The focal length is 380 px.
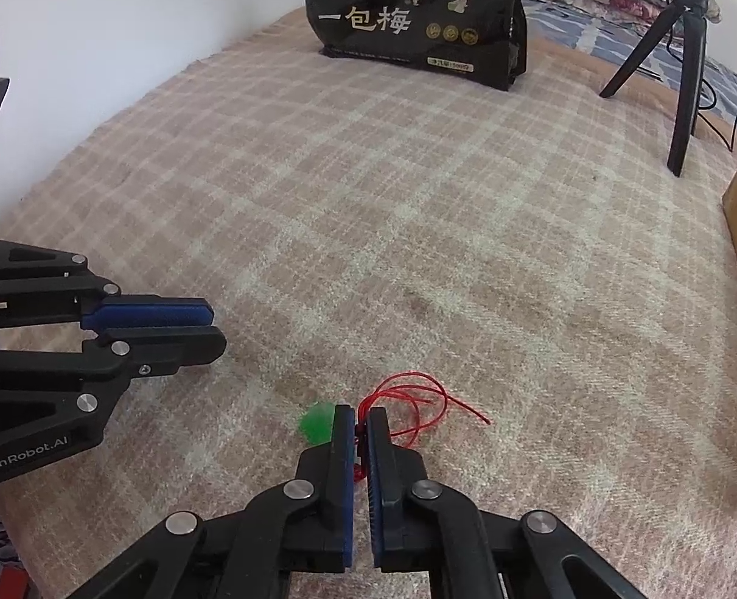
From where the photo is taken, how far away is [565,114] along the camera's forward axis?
0.862 ft

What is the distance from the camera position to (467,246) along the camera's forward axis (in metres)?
0.182

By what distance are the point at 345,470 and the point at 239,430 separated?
2.97 inches

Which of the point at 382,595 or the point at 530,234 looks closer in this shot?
the point at 382,595

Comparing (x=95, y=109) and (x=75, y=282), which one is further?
(x=95, y=109)

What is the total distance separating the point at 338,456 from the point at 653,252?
0.205 metres

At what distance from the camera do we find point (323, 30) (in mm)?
345

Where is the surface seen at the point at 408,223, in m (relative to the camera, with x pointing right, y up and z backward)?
(0.021, 0.040, -0.194)

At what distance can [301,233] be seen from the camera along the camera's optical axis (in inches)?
7.79

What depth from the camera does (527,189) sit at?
0.670 ft

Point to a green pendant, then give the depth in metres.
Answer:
(316, 421), 0.134 metres

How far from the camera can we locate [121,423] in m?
0.145

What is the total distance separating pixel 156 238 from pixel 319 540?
0.706 ft

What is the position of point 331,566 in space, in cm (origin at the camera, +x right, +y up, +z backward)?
(-0.7, -5.4, -6.1)

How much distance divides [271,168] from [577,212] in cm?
19.6

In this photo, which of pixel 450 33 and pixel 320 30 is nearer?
pixel 450 33

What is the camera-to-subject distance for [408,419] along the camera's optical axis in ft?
0.446

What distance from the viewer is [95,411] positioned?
0.285ft
